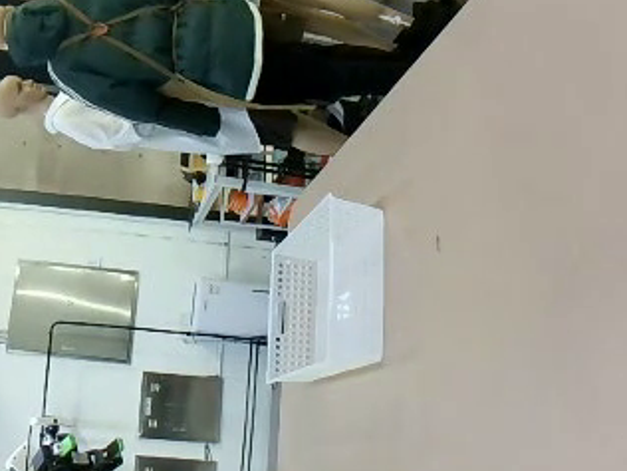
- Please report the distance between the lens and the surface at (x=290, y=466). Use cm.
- 113.6cm
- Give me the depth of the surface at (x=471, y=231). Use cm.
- 68.9cm
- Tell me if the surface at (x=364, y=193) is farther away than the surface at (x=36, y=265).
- No
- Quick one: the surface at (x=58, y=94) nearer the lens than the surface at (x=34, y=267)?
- Yes
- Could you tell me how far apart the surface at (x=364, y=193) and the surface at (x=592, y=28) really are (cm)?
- 49.1cm
